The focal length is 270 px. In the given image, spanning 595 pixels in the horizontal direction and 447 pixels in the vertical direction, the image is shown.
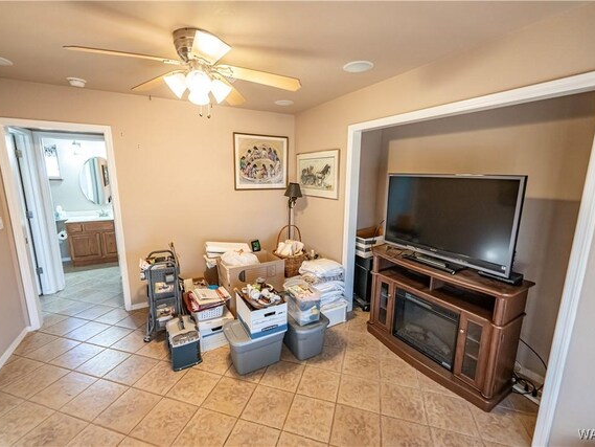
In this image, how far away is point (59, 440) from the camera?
1.66 metres

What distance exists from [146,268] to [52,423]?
1.15 metres

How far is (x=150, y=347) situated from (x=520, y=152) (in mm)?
3557

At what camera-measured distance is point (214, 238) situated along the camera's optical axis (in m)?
3.52

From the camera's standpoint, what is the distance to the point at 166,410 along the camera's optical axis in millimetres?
1852

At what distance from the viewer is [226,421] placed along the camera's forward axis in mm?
1772

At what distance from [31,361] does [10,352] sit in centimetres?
28

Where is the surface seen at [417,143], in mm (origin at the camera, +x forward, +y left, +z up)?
(2839, -1291, 853)

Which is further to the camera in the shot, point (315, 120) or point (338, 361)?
point (315, 120)

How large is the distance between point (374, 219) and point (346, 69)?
1.96m

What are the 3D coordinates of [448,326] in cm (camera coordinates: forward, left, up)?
(205, -117, -79)

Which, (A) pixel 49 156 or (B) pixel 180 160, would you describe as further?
(A) pixel 49 156

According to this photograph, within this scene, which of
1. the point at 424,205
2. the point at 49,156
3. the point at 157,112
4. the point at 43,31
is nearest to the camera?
the point at 43,31

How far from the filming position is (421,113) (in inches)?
80.8

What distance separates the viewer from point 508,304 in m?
1.67

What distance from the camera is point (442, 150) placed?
2584 mm

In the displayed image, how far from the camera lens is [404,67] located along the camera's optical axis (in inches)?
80.2

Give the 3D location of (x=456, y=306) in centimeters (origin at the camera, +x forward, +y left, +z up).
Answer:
(193, -116, -60)

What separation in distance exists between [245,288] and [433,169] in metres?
2.20

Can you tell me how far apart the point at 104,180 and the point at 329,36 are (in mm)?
5068

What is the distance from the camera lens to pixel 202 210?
11.1 ft

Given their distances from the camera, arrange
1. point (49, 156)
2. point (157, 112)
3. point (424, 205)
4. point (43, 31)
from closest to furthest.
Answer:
point (43, 31)
point (424, 205)
point (157, 112)
point (49, 156)
